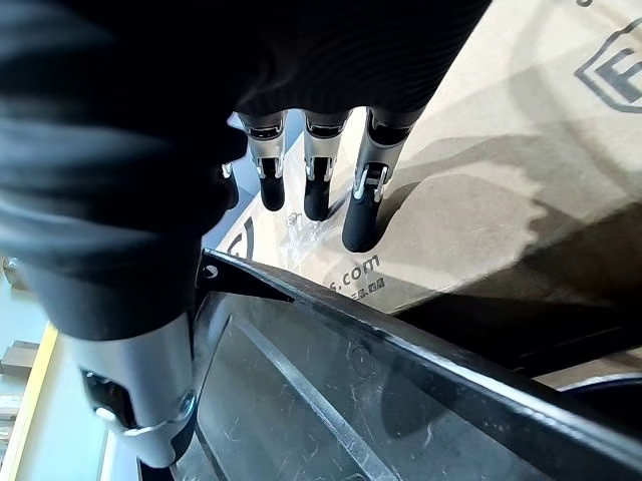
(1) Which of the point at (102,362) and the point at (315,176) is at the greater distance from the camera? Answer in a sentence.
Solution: The point at (315,176), it's more distant.
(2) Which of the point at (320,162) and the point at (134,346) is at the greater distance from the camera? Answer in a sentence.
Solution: The point at (320,162), it's more distant.
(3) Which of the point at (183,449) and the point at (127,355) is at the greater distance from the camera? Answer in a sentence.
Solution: The point at (183,449), it's more distant.
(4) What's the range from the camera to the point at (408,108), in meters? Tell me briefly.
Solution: Around 0.088m.
